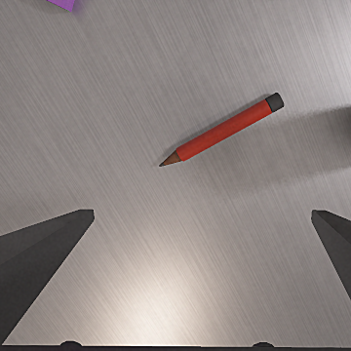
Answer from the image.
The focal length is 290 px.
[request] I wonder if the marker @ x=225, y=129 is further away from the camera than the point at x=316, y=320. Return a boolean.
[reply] false
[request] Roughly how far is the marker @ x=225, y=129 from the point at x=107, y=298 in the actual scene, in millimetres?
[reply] 214 mm
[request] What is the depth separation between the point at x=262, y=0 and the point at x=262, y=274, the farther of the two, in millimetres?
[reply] 65 mm
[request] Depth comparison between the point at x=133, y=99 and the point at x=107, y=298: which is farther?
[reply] the point at x=107, y=298
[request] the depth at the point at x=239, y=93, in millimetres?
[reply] 243 mm
